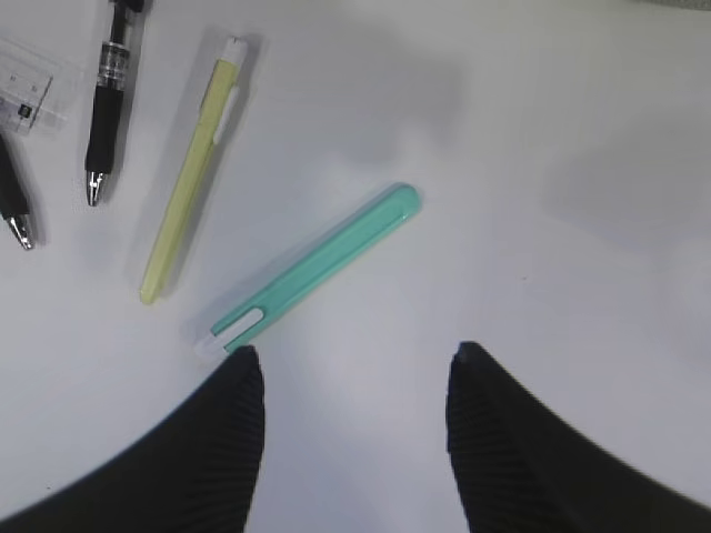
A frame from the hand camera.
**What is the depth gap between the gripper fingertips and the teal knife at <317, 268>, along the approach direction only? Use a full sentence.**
The remaining forward travel before the fingers are even with the teal knife at <317, 268> is 13.1 cm.

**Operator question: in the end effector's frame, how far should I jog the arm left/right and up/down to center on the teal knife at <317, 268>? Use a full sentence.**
The sideways and vertical offset from the gripper's axis to the teal knife at <317, 268> is 1.4 cm left and 4.4 cm down.

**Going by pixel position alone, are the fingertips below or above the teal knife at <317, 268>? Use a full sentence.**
In the photo, the fingertips are below the teal knife at <317, 268>.

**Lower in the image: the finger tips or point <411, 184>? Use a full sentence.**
The finger tips are lower in the image.

